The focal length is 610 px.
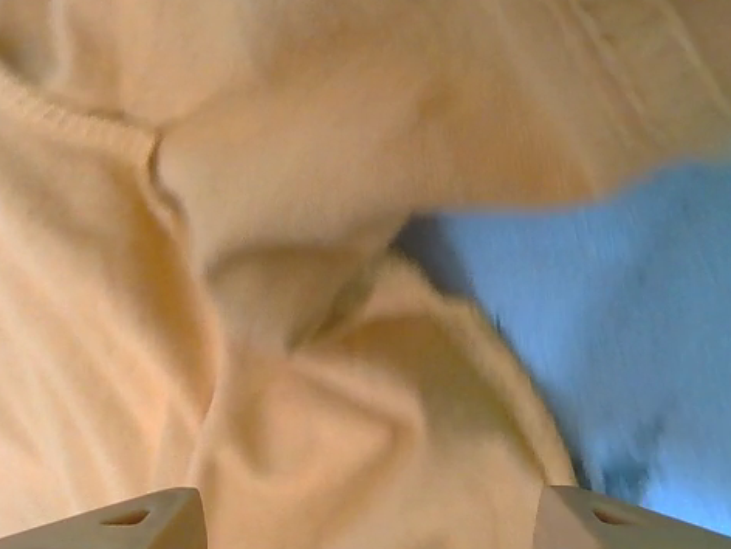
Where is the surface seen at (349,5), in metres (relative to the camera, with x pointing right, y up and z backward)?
(-0.003, 0.047, -0.109)

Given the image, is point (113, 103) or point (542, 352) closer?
point (542, 352)

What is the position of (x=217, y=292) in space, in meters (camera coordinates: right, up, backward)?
(-0.031, -0.004, -0.128)

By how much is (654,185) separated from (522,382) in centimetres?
3.9

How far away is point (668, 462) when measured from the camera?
9.8 cm

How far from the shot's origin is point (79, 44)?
0.145 m

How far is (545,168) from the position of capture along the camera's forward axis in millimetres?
99

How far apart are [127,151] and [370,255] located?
68 millimetres

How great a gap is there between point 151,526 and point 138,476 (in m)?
0.096

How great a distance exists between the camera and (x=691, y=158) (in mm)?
89

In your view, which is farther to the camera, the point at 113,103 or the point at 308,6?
the point at 113,103

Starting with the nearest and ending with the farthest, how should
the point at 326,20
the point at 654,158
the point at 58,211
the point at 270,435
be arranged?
the point at 654,158
the point at 326,20
the point at 270,435
the point at 58,211

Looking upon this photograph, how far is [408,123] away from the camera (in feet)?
0.349

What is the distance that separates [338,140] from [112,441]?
0.357 ft

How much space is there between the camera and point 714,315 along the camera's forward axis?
0.298 feet

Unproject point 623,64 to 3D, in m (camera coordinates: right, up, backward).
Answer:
(0.038, 0.031, -0.091)

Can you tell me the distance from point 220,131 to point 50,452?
119 millimetres

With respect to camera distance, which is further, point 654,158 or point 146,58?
point 146,58

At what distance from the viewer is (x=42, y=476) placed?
0.190 m

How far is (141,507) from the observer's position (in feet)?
0.269

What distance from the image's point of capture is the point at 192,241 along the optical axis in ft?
0.435

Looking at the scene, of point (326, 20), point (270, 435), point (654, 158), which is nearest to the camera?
point (654, 158)

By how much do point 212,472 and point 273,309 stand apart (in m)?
0.046
